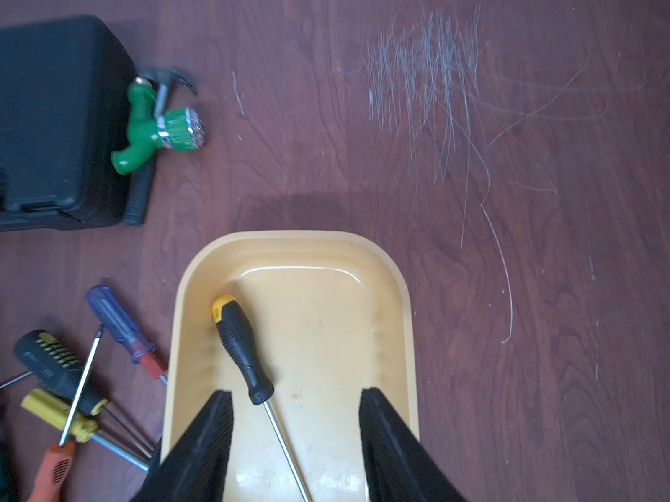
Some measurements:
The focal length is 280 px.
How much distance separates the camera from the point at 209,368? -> 0.227 m
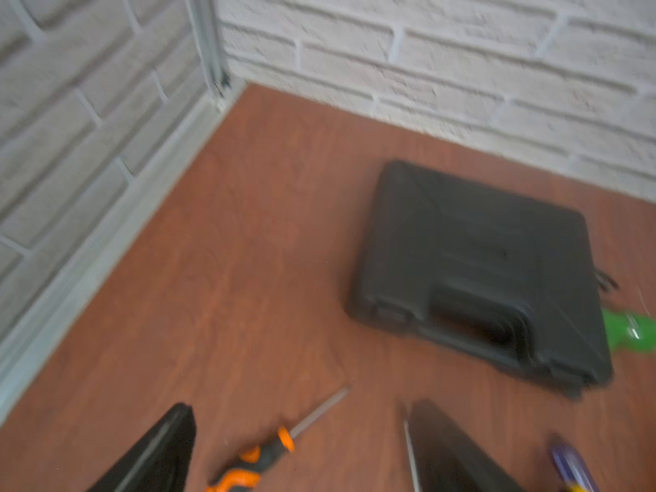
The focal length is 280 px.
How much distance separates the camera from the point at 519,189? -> 0.456 m
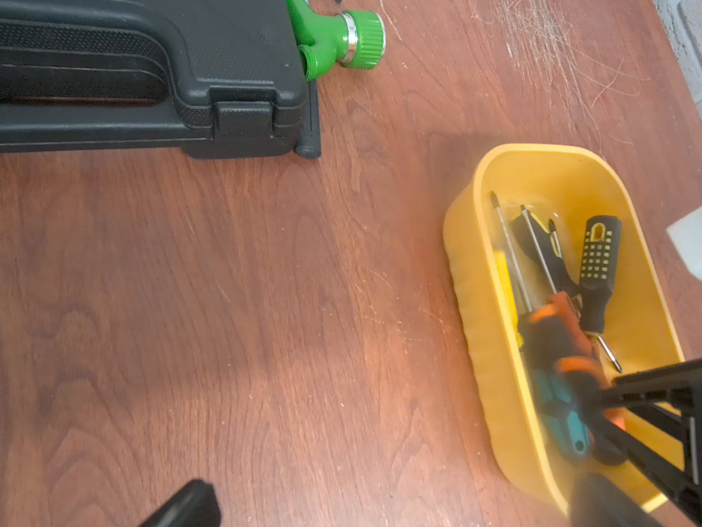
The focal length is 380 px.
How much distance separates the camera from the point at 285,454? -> 0.233 m
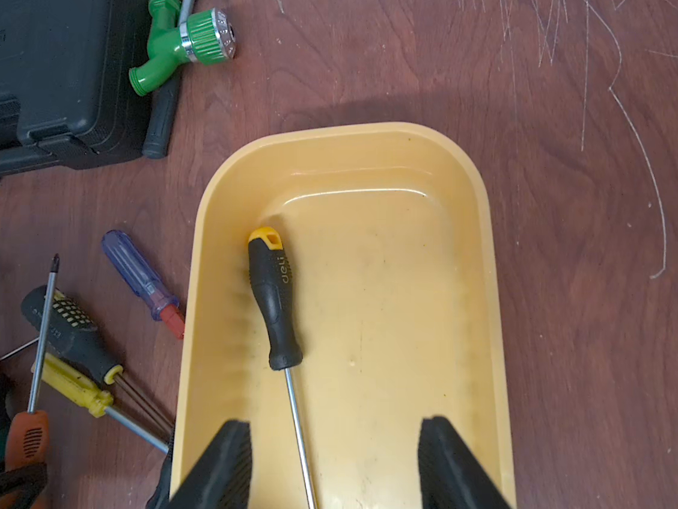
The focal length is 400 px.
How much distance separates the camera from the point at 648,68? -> 0.258 m
